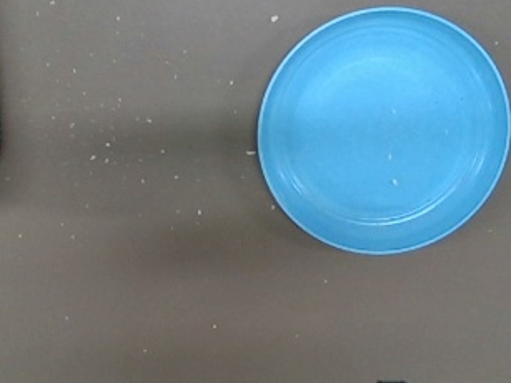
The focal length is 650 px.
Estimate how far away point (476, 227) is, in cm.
54.6
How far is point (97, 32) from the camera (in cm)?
51.9
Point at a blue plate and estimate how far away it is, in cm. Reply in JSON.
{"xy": [383, 135], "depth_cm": 52.5}
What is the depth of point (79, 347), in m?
0.585
